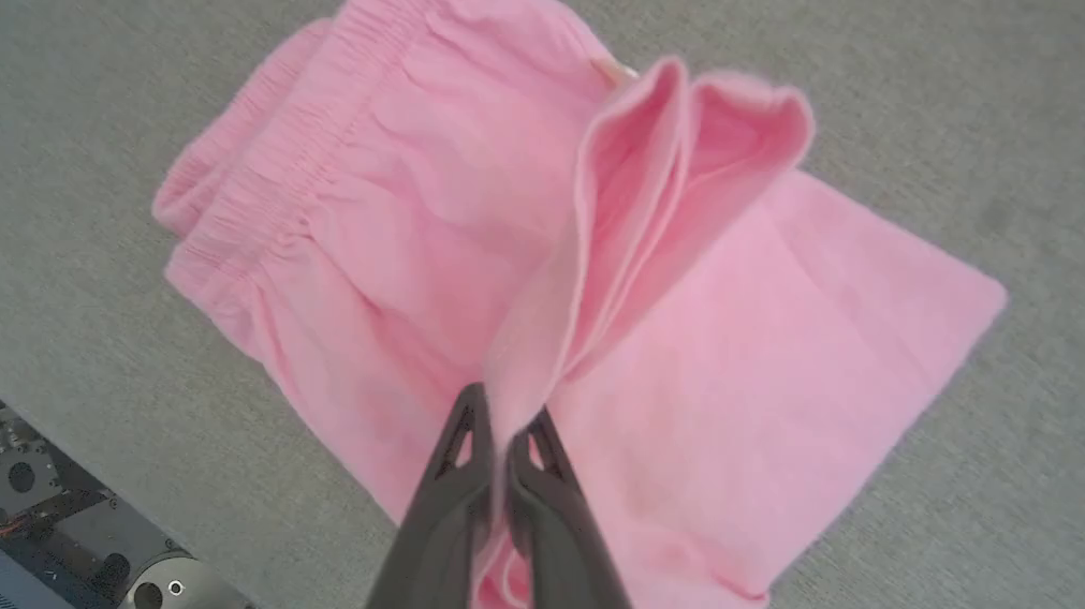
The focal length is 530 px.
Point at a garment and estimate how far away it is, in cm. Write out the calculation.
Position in the image: (460, 216)
Edges: (278, 48), (843, 505)
Size in pixels = sqrt((843 - 278)**2 + (505 - 48)**2) = 727 px
True size ~ 22.4 cm
Depth = focal length * true size / size in pixels = 530 * 22.4 / 727 = 16.3 cm
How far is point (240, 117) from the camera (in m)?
0.16
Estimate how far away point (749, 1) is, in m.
0.16
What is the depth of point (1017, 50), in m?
0.16
